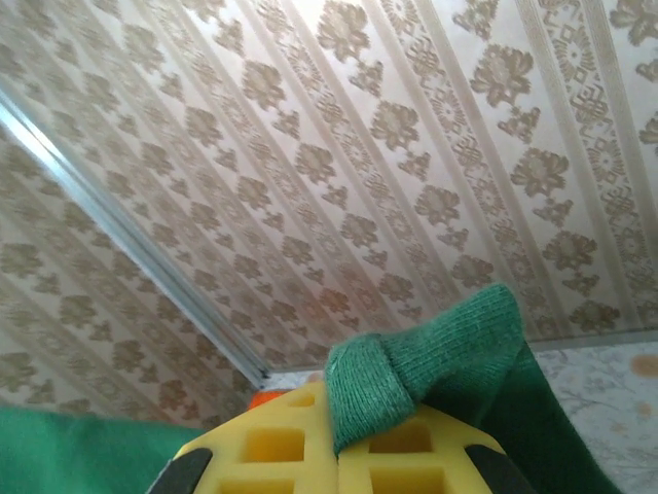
Tell me the distance between the camera and the point at (288,433).
[1] 12.7 cm [2] 7.0 cm
[2] 7.0 cm
In this photo, does the rolled green hem located at (411,371) lie less than 3 cm from the point the shot was taken from?
[1] Yes [2] No
[2] No
Compute the depth of the point at (5,313) in camera coordinates.
[1] 13.3 cm [2] 39.8 cm [3] 69.0 cm [4] 23.0 cm
[3] 69.0 cm
Depth estimate for the point at (212,363), please.
[1] 17.7 cm [2] 31.4 cm [3] 98.5 cm [4] 55.6 cm
[3] 98.5 cm
